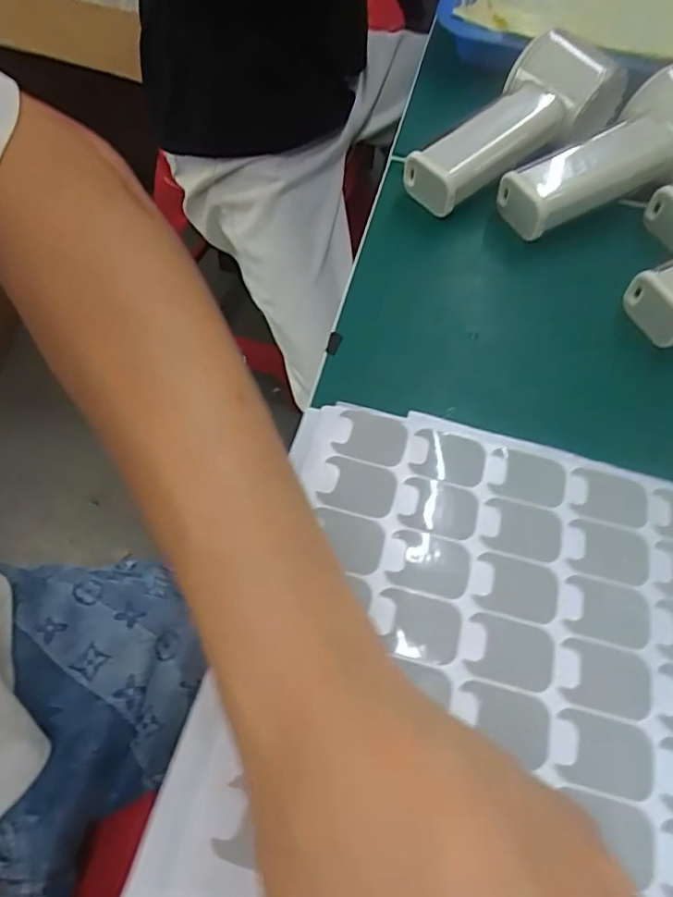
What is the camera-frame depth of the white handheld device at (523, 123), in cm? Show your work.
Edges: (430, 213), (603, 52)
Real span parallel to the image plane ≈ 14.5 cm
Span in the image = √((603 − 430)² + (213 − 52)²) = 236 px
Focal length ≈ 570 px
Distance from the camera = focal length × real span / span in the image = 570 × 14.5 / 236 = 35.0 cm
